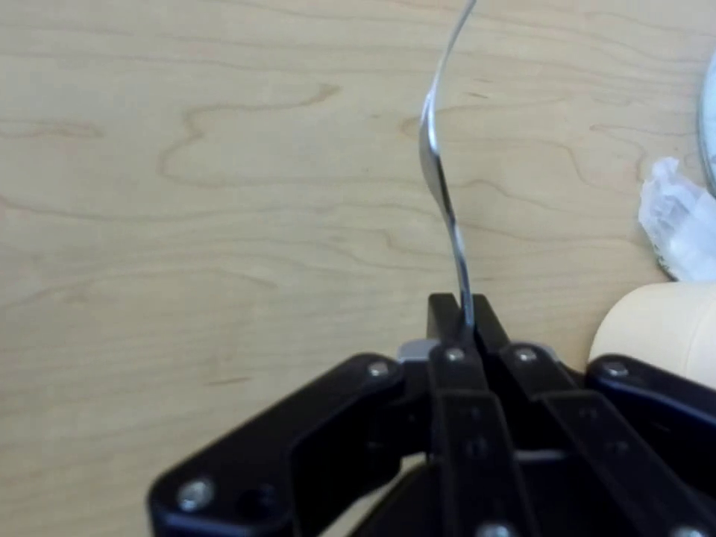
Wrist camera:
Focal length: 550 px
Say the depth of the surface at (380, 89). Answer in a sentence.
The distance from the camera to the surface at (380, 89) is 20.8 centimeters.
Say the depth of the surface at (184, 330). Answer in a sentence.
The distance from the camera to the surface at (184, 330) is 17.3 centimeters.
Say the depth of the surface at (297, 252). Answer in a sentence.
The distance from the camera to the surface at (297, 252) is 19.0 centimeters.
